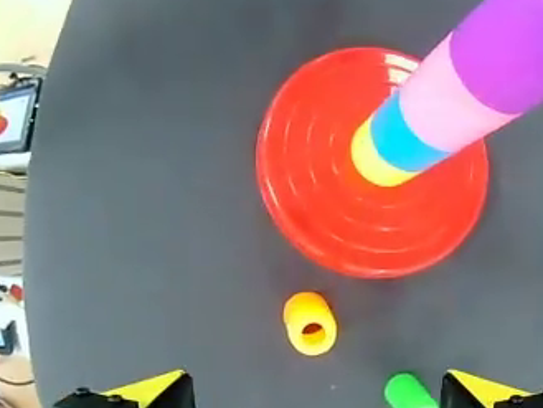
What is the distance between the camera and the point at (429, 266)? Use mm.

241 millimetres

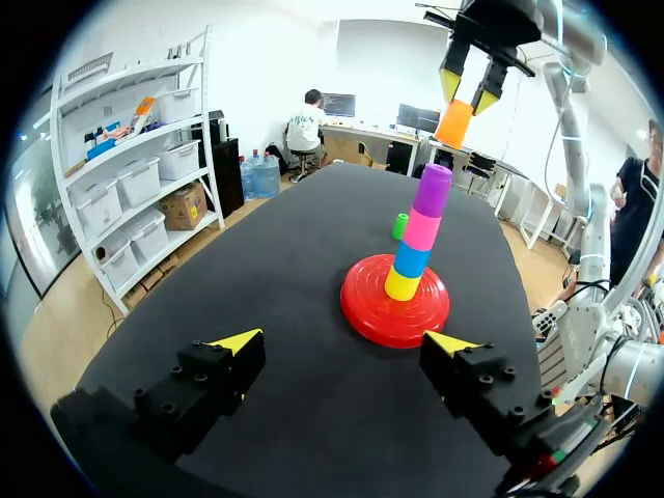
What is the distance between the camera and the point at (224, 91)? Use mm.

1555 millimetres

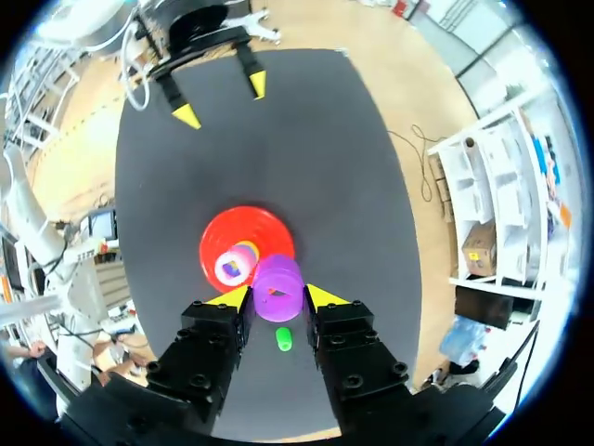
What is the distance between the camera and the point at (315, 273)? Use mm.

366 millimetres

